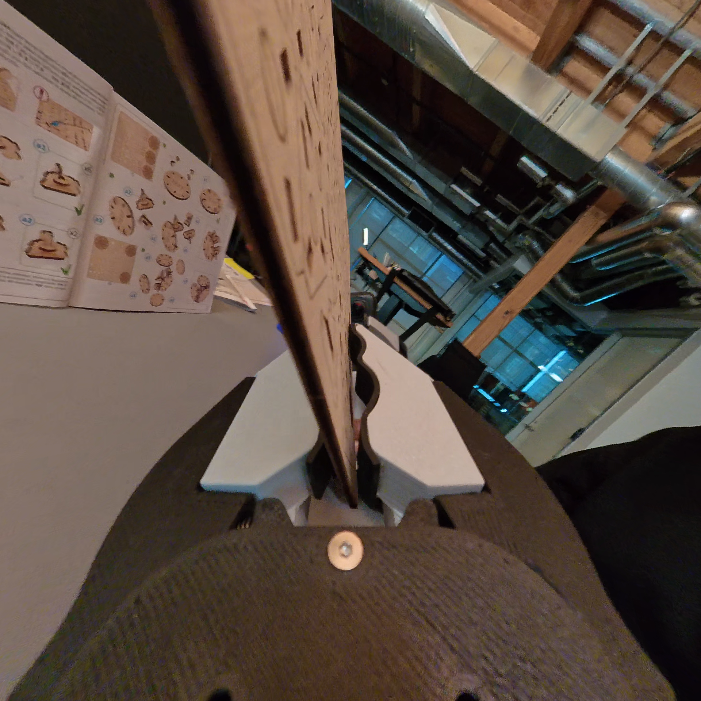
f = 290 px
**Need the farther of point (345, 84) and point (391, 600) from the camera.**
Point (345, 84)

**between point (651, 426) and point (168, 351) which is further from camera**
Point (651, 426)

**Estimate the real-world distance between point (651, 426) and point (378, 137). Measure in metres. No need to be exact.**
4.9 metres

